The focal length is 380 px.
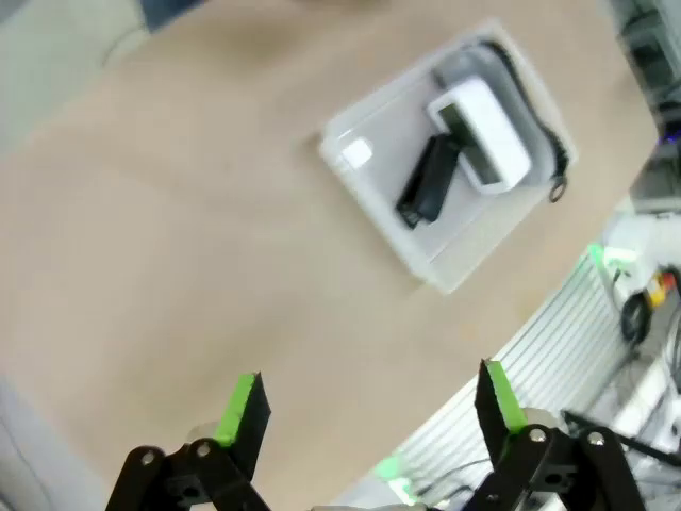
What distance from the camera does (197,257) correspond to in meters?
0.383

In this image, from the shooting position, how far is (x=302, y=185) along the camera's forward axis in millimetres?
411

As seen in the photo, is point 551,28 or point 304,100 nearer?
point 304,100

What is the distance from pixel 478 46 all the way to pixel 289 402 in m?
0.466

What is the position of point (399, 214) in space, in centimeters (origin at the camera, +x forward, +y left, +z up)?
(44.6, -6.1, 7.2)

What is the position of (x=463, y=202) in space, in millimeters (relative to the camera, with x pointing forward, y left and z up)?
(475, -149, 94)

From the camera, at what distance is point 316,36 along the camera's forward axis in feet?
1.307

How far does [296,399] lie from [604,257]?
2.581ft

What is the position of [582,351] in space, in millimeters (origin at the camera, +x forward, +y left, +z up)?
(813, -576, -187)

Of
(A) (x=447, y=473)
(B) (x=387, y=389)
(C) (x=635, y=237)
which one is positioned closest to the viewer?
(B) (x=387, y=389)

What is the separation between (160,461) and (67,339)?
359 millimetres

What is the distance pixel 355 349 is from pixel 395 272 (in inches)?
4.06

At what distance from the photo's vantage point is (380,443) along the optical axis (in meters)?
0.468

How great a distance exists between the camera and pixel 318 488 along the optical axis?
0.446 m

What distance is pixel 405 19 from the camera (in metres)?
0.430

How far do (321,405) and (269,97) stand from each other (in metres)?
0.359

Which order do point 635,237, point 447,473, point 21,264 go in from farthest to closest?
point 635,237, point 447,473, point 21,264

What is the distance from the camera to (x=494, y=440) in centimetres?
10.9

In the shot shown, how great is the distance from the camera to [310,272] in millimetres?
422

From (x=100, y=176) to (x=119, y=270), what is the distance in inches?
4.10

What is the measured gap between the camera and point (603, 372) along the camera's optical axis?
857mm

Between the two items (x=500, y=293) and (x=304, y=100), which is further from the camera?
(x=500, y=293)

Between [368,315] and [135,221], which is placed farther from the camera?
[368,315]
